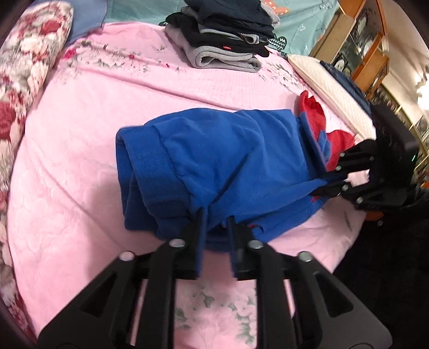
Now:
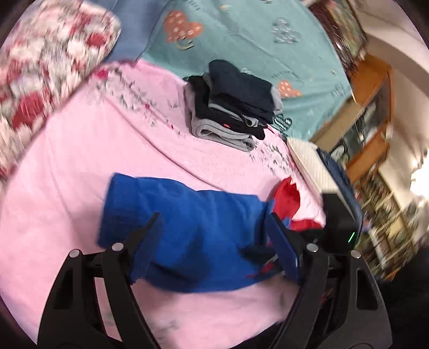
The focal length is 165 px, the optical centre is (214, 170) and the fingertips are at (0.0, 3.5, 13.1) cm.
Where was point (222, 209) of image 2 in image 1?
[263, 127]
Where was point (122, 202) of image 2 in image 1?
[144, 161]
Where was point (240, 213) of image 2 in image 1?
[282, 129]
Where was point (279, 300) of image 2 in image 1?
[345, 221]
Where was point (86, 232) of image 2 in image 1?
[108, 219]
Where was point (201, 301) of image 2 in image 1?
[280, 245]
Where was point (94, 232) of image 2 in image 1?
[119, 214]
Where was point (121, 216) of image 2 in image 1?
[150, 177]
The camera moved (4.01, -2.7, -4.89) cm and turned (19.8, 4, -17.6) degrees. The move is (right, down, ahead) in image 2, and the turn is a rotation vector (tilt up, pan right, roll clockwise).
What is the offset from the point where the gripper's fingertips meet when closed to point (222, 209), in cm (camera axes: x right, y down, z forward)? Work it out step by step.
Same point in image 1: (263, 127)
Lens distortion: small
With the camera's turn undone = (263, 127) rotated by (-19.8, -4, 17.6) degrees = (252, 199)
Parallax in x = 252 − 222 = 30 px
Pixels from centre = 252 − 214 = 38 px
Depth = (focal length × move right − pixels from centre × move ahead) ÷ parallax = (165 × 4.01 − 38 × (-4.89)) ÷ 30 = (661.65 − (-185.82)) ÷ 30 = 847.47 ÷ 30 = 28.2 cm
Right of the camera = (x − centre x) × depth ÷ focal length = (222 − 214) × 28.2 ÷ 165 = 1.4 cm
Down from the camera = (y − centre y) × depth ÷ focal length = (209 − 170) × 28.2 ÷ 165 = 6.7 cm
Offset = (right, down, depth) − fingertips = (1.4, 6.7, 28.2) − (0.0, 3.5, 13.1) = (1.4, 3.2, 15.1) cm
Is that point where the fingertips would close? no
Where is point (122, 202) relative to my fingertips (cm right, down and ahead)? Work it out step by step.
Same point in image 1: (144, 161)
Lens distortion: too large to triangulate
Depth ≈ 17.4 cm
Right of the camera ≈ -11.1 cm
Down from the camera ≈ 3.7 cm
Offset = (right, down, depth) − fingertips = (-11.1, 3.7, 17.4) − (0.0, 3.5, 13.1) = (-11.1, 0.2, 4.3) cm
Is that point where the fingertips would close? no
